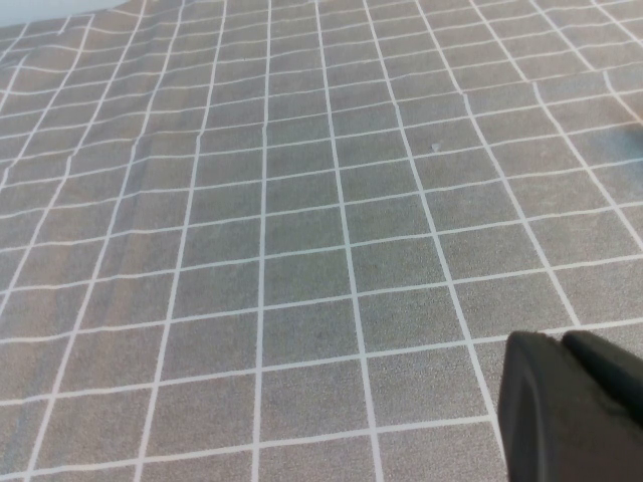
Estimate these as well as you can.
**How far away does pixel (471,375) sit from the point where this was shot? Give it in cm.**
29.1 cm.

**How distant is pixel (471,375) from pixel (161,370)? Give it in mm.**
155 mm.

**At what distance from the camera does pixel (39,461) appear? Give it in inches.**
11.1 in.

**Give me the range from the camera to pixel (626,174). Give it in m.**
0.393 m.

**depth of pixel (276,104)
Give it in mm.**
516 mm.

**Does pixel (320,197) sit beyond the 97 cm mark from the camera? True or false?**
False.

